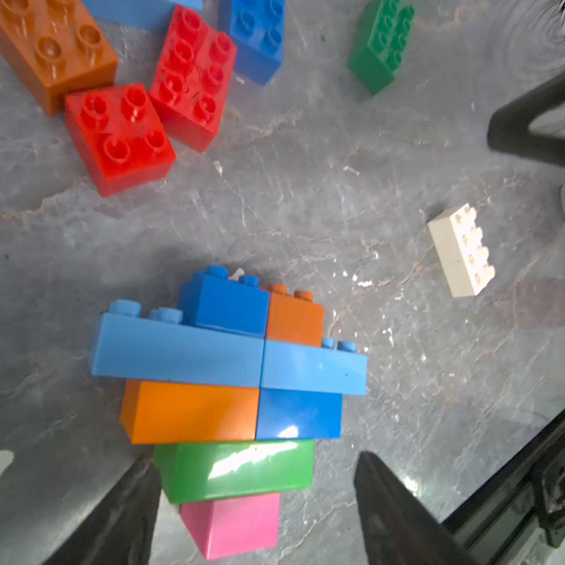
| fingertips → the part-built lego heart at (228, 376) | 36 millimetres |
